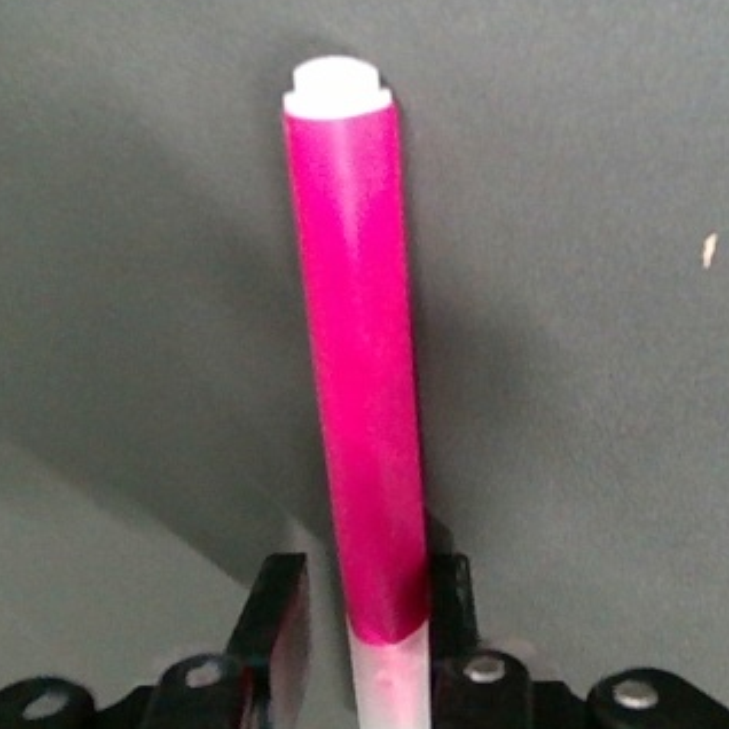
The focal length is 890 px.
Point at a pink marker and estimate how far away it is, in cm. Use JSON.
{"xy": [342, 145], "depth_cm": 11.2}
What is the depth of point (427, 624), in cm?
15.0
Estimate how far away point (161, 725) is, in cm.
10.8
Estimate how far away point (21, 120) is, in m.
0.13
